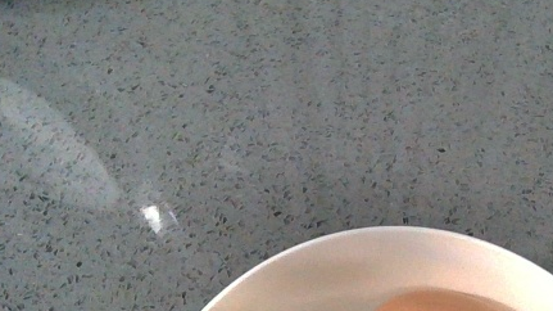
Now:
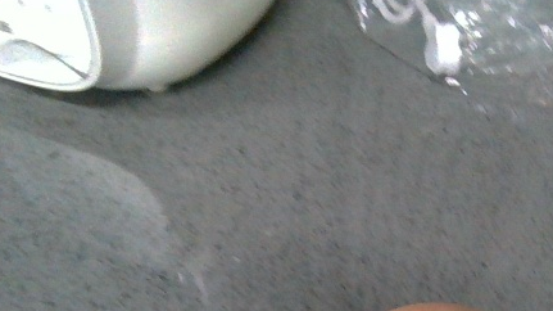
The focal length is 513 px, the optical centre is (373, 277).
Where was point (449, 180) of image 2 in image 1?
[399, 56]
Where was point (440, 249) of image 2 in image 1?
[388, 137]
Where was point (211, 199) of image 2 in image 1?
[105, 103]
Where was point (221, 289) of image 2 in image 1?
[116, 206]
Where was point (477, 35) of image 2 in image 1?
out of view
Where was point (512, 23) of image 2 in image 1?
out of view
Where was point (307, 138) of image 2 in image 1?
[224, 22]
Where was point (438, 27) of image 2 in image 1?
out of view
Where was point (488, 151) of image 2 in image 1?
[446, 18]
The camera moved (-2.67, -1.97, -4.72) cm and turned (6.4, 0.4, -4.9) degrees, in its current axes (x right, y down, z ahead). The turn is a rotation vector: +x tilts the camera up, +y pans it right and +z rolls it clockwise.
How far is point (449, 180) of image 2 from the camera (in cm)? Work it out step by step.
Same point in image 1: (399, 56)
Lens distortion: small
With the camera's turn undone = (399, 56) rotated by (-6.4, -0.4, 4.9) degrees = (410, 124)
Parallax in y = 124 - 180 = -56 px
Pixels from centre = 124 - 277 = -153 px
Depth = (focal length · move down - pixels from centre · move ahead) / parallax = (513 · (-1.97) - (-153) · (-4.72)) / (-56) = (-1010.61 - 722.16) / (-56) = -1732.77 / (-56) = 30.9 cm
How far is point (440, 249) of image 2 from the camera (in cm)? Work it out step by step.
Same point in image 1: (388, 137)
Lens distortion: small
With the camera's turn undone = (388, 137) rotated by (-6.4, -0.4, 4.9) degrees = (393, 199)
Parallax in y = 199 - 249 = -50 px
Pixels from centre = 199 - 277 = -78 px
Depth = (focal length · move down - pixels from centre · move ahead) / parallax = (513 · (-1.97) - (-78) · (-4.72)) / (-50) = (-1010.61 - 368.16) / (-50) = -1378.77 / (-50) = 27.6 cm
